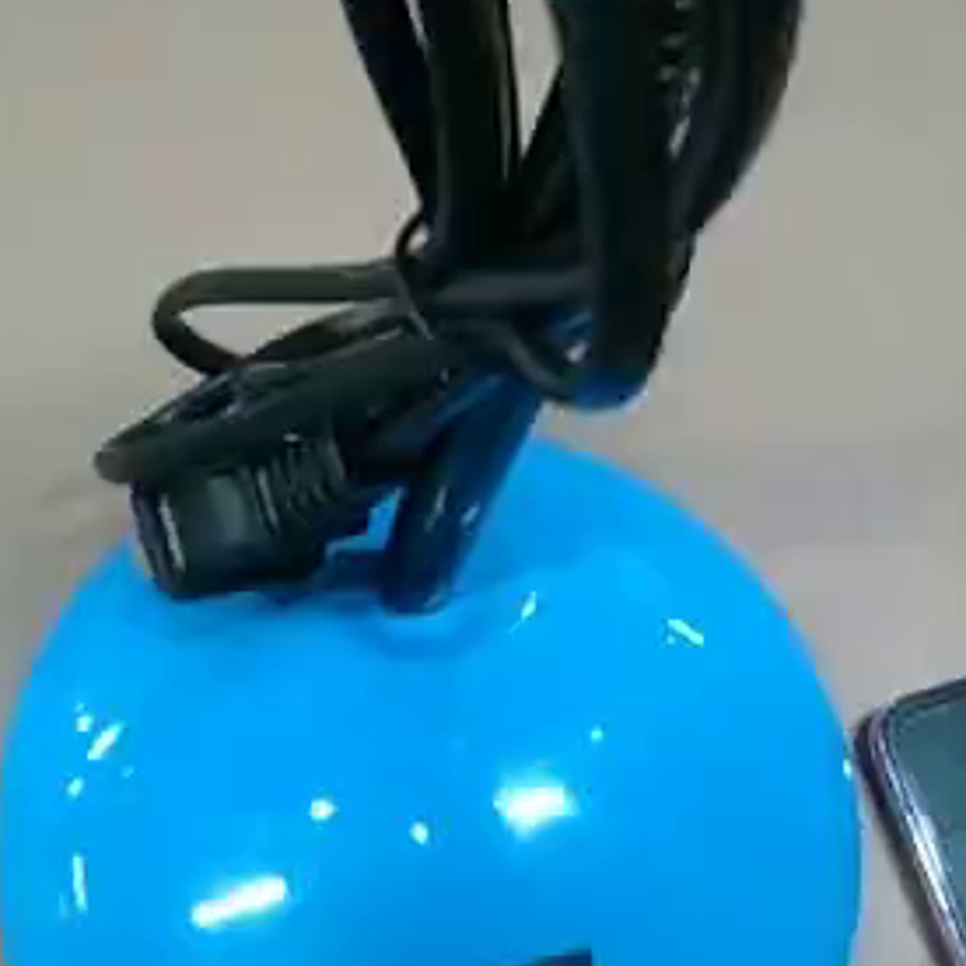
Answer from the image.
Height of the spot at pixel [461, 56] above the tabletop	0.133 metres
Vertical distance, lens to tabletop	0.220 metres
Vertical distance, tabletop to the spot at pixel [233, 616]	0.015 metres
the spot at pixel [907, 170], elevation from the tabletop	0.000 metres
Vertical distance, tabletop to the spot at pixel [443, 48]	0.134 metres
